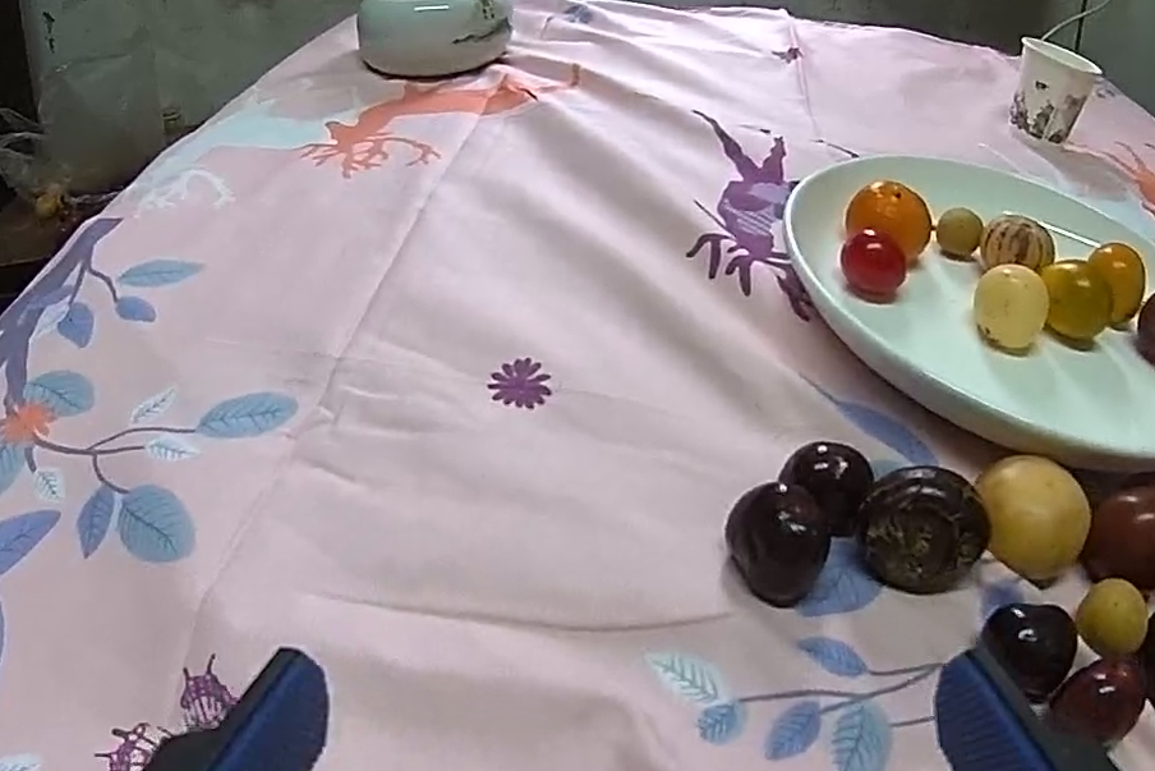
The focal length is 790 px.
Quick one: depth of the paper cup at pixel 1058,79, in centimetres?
51.3
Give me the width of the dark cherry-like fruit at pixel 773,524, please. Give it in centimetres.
3.1
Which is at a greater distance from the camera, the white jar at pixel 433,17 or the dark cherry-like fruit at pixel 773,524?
white jar
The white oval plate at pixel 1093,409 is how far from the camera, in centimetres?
30.9
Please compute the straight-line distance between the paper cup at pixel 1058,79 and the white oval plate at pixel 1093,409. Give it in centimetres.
36.5
